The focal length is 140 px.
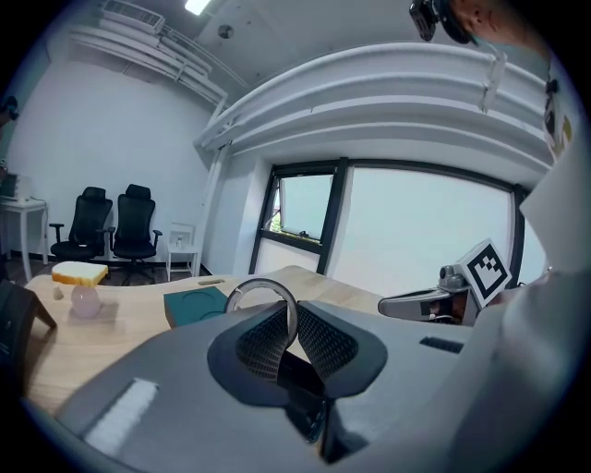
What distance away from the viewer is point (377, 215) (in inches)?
43.76

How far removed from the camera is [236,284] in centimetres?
56.9

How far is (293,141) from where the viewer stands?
49.18 inches

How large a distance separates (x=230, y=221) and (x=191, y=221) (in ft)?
2.904

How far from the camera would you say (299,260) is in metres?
1.499

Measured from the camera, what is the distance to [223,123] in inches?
47.00

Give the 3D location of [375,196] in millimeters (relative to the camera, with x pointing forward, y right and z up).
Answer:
(1127, 716, 341)

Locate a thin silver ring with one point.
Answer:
(260, 283)

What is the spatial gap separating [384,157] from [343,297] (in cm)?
120.2

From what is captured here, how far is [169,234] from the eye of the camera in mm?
1631

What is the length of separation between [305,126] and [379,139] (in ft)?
2.355

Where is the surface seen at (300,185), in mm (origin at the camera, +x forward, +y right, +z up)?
(1690, 66, 616)

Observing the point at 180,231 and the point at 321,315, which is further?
the point at 180,231

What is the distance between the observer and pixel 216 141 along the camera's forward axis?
1.579 m

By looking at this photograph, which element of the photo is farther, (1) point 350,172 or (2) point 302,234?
(2) point 302,234

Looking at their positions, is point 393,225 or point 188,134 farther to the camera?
point 188,134

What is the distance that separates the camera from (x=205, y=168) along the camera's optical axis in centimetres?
194.4

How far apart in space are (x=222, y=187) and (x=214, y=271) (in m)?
1.261
